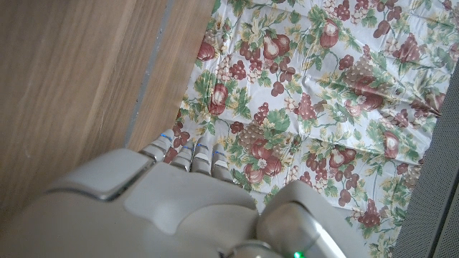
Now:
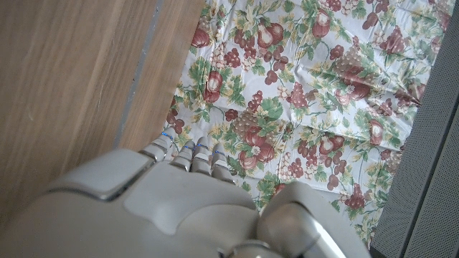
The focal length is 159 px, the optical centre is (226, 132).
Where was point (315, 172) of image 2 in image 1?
[325, 186]
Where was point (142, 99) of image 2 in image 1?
[146, 118]
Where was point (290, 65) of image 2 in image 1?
[297, 76]
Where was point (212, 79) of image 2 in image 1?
[217, 92]
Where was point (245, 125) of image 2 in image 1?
[251, 138]
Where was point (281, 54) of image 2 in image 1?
[288, 65]
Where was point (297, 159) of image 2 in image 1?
[306, 173]
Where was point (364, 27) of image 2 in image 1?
[375, 36]
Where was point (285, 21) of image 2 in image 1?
[292, 33]
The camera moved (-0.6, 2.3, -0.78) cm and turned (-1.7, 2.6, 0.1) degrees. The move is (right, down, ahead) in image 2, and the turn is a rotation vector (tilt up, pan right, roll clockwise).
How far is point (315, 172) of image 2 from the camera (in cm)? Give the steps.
Same point in image 1: (325, 186)
Lens distortion: small
Corrected for the turn = (325, 186) rotated by (1.7, -2.6, -0.1) degrees = (314, 179)
Shift in y = 179 − 172 = 7 px, too small to triangulate
Estimated depth ≈ 57.0 cm
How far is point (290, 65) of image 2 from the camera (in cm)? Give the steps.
Same point in image 1: (297, 76)
Lens distortion: small, but non-square pixels can throw off triangulation
Estimated depth ≈ 55.8 cm
